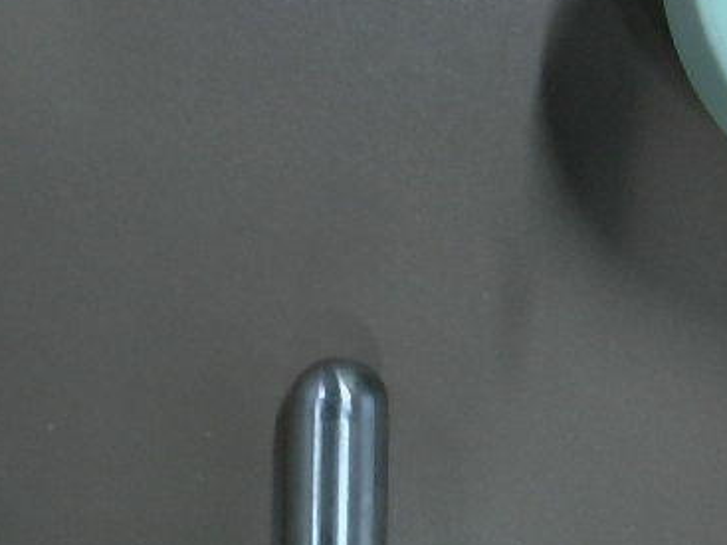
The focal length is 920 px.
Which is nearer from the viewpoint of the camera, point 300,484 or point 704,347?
point 300,484

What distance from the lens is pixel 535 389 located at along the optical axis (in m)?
0.239

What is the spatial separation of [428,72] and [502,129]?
2.4 cm

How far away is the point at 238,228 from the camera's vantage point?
0.761 feet

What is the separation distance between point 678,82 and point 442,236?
72 millimetres

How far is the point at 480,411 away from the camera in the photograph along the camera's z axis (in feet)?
0.782

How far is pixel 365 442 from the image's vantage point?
0.217 meters

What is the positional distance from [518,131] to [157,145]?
0.092m

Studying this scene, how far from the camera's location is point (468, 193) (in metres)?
0.236

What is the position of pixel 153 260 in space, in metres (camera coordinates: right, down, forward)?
(-0.053, -0.003, 0.231)

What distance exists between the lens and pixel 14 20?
22.5 centimetres

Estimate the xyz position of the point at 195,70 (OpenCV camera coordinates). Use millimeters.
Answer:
(-43, -51, 229)

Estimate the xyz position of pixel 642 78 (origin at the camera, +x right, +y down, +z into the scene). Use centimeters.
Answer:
(7.1, -4.9, 23.8)

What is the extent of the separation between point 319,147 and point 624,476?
11.6cm

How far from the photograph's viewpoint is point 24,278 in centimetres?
22.8

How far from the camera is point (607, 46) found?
0.237 m

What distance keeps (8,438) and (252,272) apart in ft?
0.248

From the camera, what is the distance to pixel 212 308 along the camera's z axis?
0.232 m

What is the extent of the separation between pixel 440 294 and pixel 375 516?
58 mm
